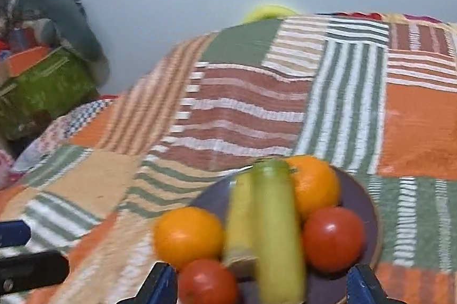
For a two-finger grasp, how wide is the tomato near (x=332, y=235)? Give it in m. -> 0.046 m.
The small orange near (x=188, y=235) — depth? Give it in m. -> 0.257 m.
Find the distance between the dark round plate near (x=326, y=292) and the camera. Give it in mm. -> 230 mm.
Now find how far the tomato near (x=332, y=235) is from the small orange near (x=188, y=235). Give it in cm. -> 11.3 cm.
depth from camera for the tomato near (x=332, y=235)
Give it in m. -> 0.230 m.
